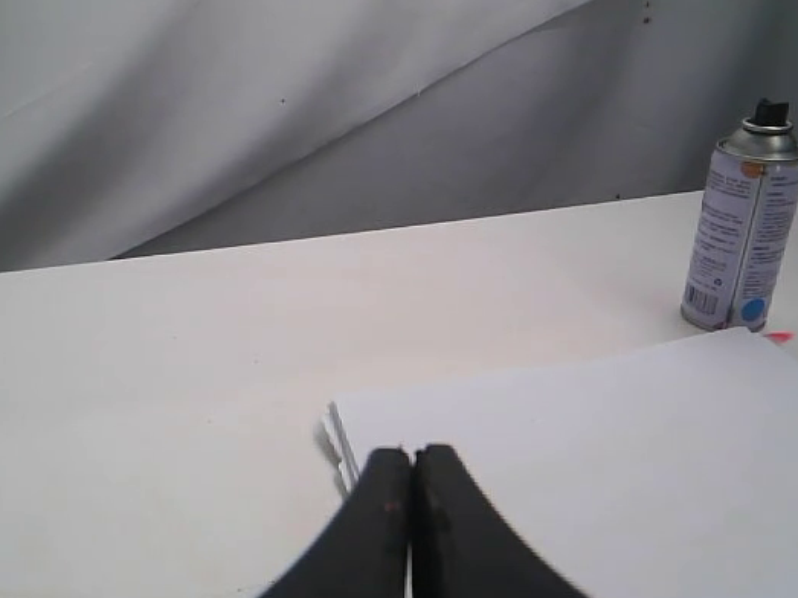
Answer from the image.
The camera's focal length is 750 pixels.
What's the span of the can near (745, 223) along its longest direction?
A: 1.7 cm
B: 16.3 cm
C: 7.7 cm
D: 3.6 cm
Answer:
B
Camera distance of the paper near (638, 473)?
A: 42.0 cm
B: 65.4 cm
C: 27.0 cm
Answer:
A
